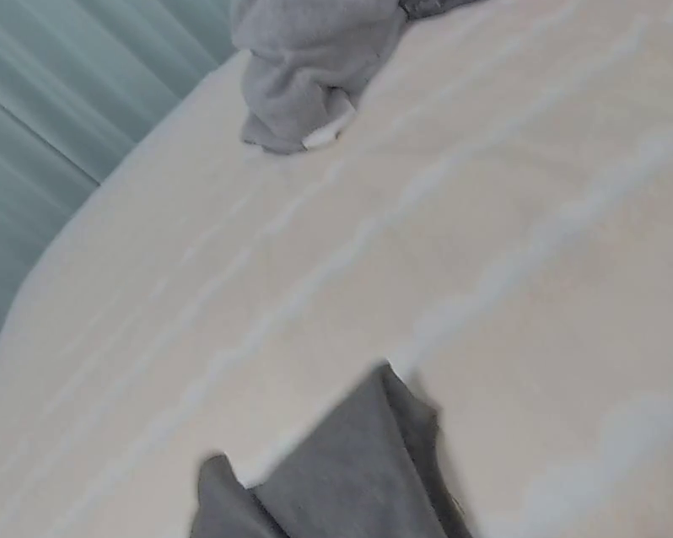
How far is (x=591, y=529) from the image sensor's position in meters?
0.086

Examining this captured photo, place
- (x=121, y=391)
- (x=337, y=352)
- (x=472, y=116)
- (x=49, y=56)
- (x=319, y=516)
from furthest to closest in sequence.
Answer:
(x=49, y=56)
(x=121, y=391)
(x=472, y=116)
(x=337, y=352)
(x=319, y=516)

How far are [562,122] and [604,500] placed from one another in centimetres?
16.8

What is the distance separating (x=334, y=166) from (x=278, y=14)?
153mm

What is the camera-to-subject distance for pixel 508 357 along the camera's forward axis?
0.134 metres

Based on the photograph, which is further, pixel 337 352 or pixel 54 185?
pixel 54 185

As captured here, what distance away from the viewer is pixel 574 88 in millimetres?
202

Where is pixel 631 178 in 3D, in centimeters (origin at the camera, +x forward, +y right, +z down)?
(14.7, 11.0, -4.0)

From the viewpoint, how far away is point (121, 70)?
51.64 inches

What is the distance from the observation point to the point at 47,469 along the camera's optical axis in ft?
1.079

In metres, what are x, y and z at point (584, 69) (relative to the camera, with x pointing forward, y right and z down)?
(0.207, 0.126, -0.112)

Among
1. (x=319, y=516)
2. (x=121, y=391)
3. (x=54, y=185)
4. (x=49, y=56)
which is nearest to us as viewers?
(x=319, y=516)

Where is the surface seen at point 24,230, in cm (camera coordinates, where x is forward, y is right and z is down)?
(150.2, -116.1, -19.1)

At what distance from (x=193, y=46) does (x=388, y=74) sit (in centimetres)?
120.8

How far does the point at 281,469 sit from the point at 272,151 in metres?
0.295

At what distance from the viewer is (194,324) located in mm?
282

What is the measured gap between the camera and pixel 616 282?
12.5 cm

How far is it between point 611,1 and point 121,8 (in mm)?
1416

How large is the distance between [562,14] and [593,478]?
0.297 metres

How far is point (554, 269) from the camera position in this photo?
0.143 metres

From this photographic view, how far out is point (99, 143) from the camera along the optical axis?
1409 mm

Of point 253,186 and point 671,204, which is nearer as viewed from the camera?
point 671,204

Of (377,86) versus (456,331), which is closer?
(456,331)
